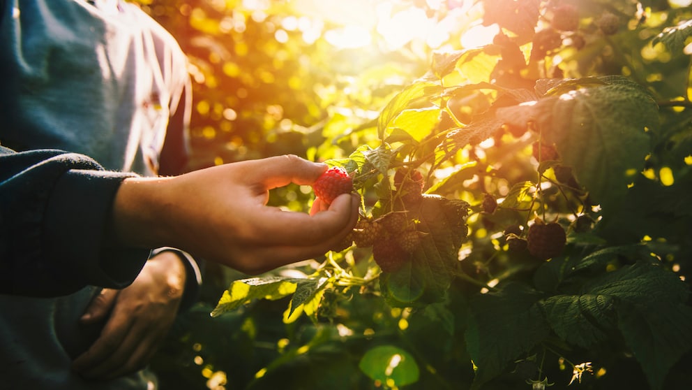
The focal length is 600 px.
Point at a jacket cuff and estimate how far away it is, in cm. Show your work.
Position in the image: (89, 229)
Edge pixels: (68, 170), (110, 286)
Size in the image = sqrt((110 - 68)^2 + (286 - 170)^2) = 123 px
Actual size: about 9.2 cm
Depth = focal length * actual size / size in the image = 600 * 9.2 / 123 = 44.9 cm
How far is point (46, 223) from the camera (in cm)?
44.9
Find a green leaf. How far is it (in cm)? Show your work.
Position in the image: (596, 133)
Edge pixels: (499, 109), (645, 156)
Size in the image = sqrt((645 - 499)^2 + (156 - 109)^2) = 153 px
Actual size: about 9.1 cm
Depth = focal length * actual size / size in the image = 600 * 9.1 / 153 = 35.7 cm
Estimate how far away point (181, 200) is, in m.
0.43
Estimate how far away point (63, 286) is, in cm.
46.5
